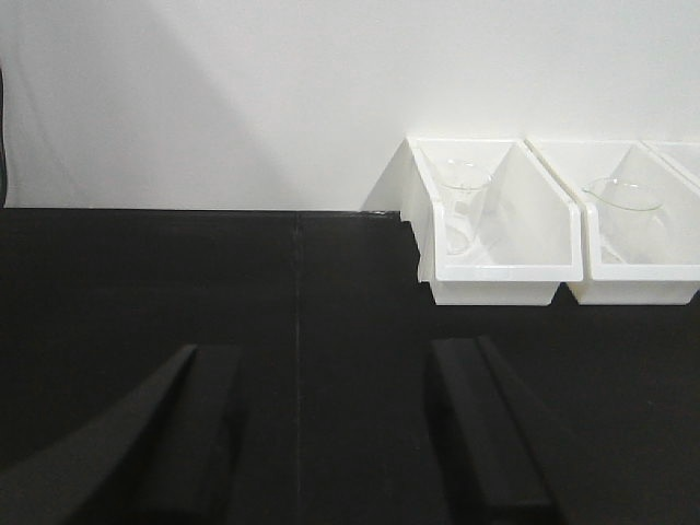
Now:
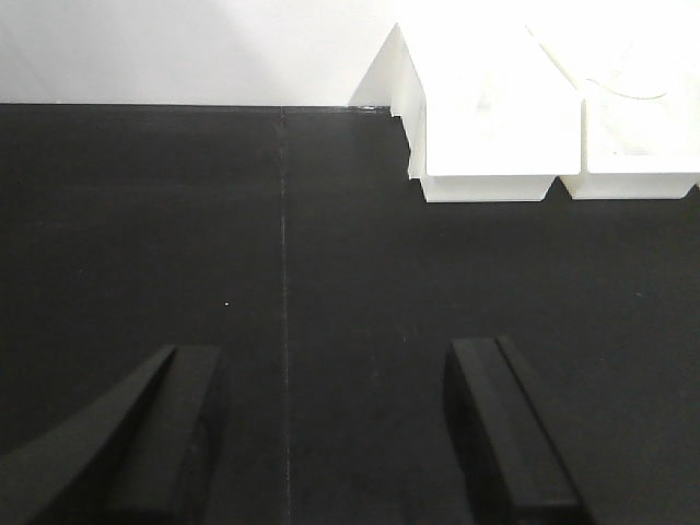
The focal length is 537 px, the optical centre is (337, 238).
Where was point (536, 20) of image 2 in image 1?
[534, 136]
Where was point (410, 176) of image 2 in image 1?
[420, 279]
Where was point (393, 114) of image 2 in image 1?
[402, 219]
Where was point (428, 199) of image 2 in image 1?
[437, 302]
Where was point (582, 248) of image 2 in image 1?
[591, 354]
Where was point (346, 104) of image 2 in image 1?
[358, 209]
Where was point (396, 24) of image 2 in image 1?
[405, 140]
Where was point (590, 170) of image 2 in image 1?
[593, 277]
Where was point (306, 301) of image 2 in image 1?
[319, 404]
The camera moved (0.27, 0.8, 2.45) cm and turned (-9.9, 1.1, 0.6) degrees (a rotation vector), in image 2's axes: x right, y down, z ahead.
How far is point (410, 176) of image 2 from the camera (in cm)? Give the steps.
Same point in image 1: (420, 279)
Lens distortion: small
Corrected for the turn = (420, 279) rotated by (9.9, -1.1, -0.6) degrees = (410, 185)
Shift in y = 185 - 176 = 9 px, too small to triangulate
Depth by eye ≈ 60.0 cm
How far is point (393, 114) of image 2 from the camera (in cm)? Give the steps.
Same point in image 1: (402, 219)
Lens distortion: small
Corrected for the turn = (402, 219) rotated by (9.9, -1.1, -0.6) degrees = (392, 124)
Shift in y = 124 - 114 = 10 px
Pixels from centre = 124 - 238 = -114 px
Depth = (focal length * move down - pixels from centre * move ahead) / shift = (537 * 0.8 - (-114) * 2.45) / 10 = (429.6 - (-279.3)) / 10 = 708.9 / 10 = 70.9 cm
